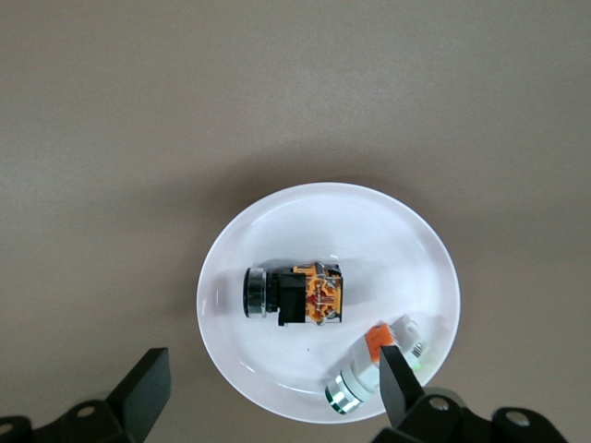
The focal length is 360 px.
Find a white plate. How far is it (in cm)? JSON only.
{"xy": [397, 267], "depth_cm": 25.8}
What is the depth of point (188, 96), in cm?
24.0
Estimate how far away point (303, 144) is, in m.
0.245
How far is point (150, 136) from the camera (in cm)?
24.6
